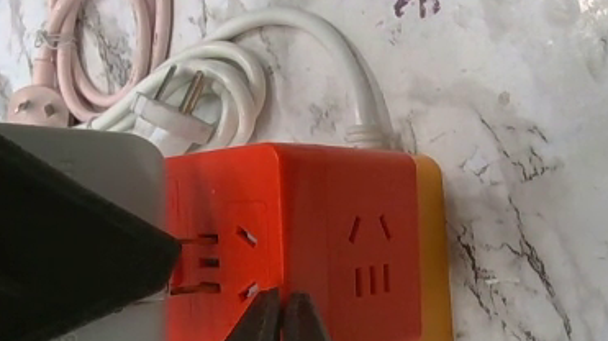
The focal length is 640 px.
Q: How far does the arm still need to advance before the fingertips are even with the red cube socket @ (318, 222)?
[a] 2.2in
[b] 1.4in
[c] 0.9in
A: [c]
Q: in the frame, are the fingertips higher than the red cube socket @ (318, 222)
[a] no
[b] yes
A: [a]
